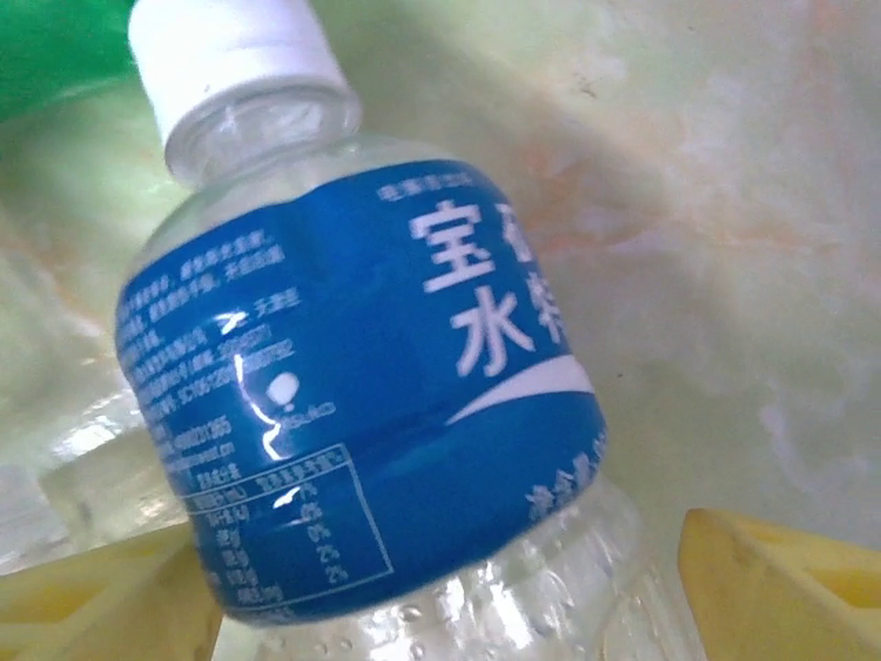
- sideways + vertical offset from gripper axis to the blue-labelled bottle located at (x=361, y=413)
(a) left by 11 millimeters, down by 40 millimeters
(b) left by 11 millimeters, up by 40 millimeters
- b
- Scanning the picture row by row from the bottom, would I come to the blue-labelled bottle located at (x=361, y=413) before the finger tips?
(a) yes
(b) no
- b
